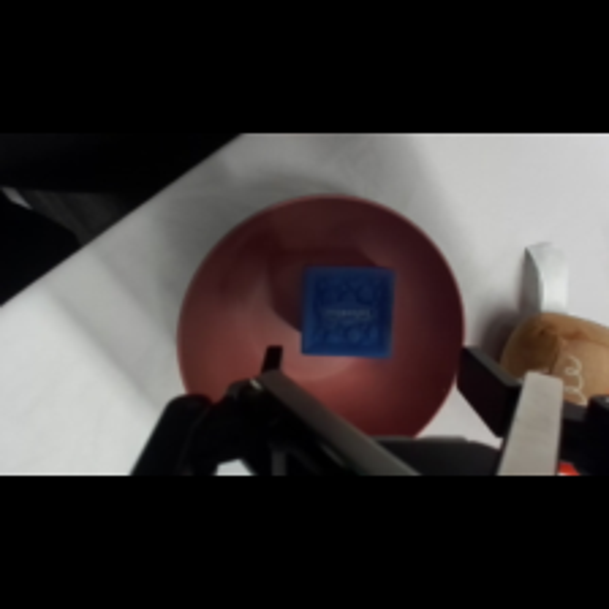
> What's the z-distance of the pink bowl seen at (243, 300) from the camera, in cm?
Looks like 23.1cm.
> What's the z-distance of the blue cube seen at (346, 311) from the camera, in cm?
Looks like 18.6cm.
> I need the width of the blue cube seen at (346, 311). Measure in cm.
Somewhere near 5.0cm.
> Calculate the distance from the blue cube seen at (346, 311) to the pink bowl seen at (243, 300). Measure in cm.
That's roughly 8.1cm.
